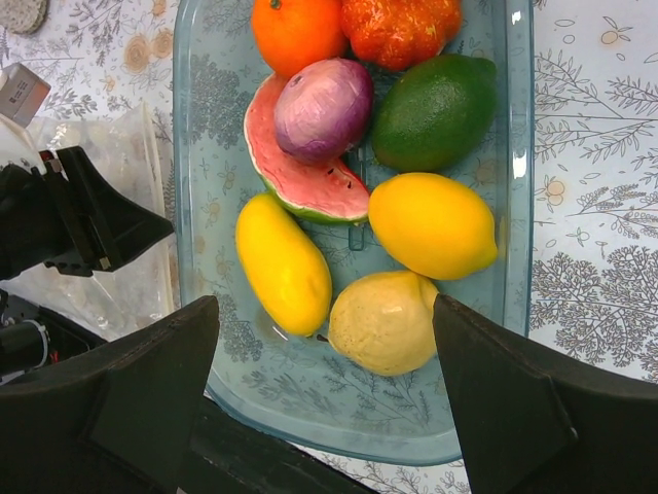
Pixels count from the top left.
<question>Is the yellow lemon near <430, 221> thinner than 2.2 in across? Write 1 for yes and 0 for no.</question>
<answer>0</answer>
<question>The blue-tinted tray near <289, 388> doesn't move. Which way, right or left, does the yellow lemon need to travel in the image to reach it?</question>
<answer>Left.</answer>
<question>is the purple onion less than 1.5 in across
Write 1 for yes and 0 for no.</question>
<answer>0</answer>
